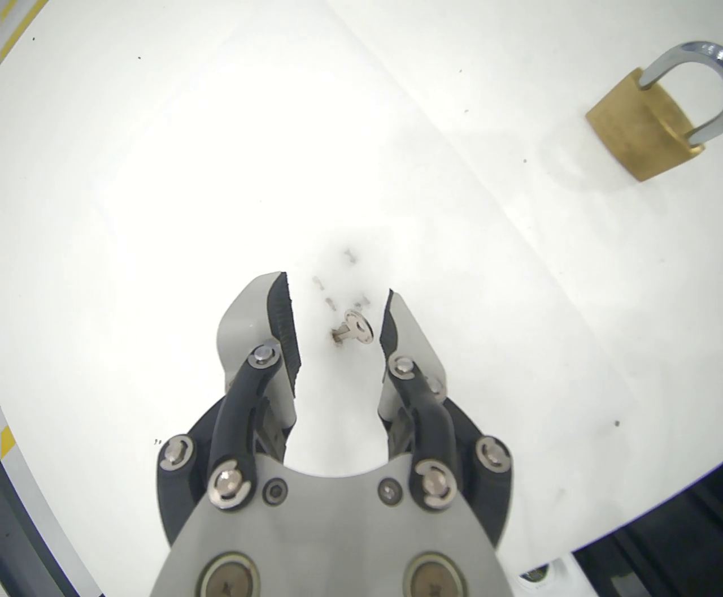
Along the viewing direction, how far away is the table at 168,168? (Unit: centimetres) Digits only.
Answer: 17.4
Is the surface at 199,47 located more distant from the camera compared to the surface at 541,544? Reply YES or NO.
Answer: YES
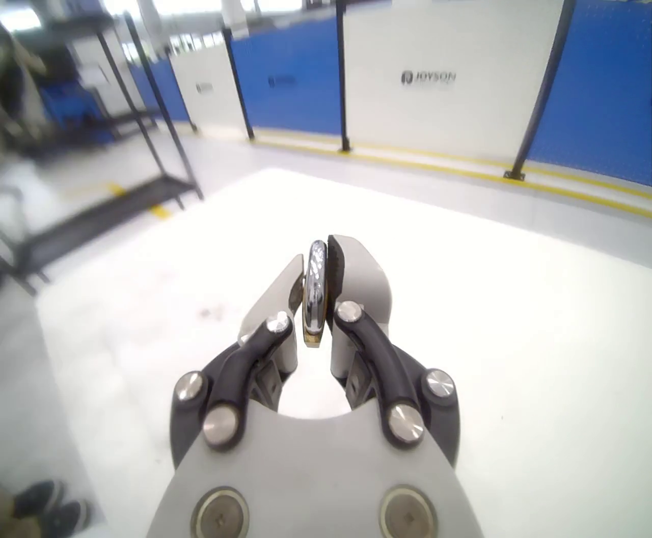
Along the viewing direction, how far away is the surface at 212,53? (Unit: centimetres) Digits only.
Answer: 260.8
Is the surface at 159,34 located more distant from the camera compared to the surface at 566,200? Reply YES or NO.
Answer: YES
